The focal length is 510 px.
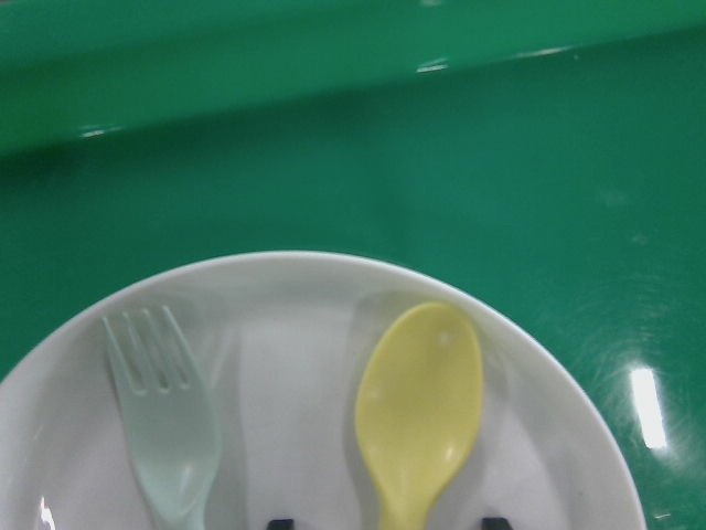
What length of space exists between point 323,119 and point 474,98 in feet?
0.141

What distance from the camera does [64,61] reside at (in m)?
0.121

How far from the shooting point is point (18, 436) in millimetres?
135

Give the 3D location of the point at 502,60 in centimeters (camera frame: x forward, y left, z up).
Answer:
(14.4, -4.2, 5.8)

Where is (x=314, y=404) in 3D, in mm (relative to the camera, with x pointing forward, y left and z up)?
(143, 11, -38)

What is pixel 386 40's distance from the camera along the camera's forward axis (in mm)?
132

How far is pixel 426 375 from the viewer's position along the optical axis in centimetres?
13.8

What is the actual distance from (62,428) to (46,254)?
4.8 centimetres

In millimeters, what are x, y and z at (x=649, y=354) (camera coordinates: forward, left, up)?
(149, -86, -25)

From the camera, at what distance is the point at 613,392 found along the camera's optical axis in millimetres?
150

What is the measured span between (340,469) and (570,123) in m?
0.118

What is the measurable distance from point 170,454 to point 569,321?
0.388 ft

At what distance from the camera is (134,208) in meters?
0.144

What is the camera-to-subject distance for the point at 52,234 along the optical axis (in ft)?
0.473

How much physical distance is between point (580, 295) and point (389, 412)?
65 mm

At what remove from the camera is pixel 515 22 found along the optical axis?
0.133 metres

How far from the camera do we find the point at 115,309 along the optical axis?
0.436 ft

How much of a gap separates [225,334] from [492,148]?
9.1 cm
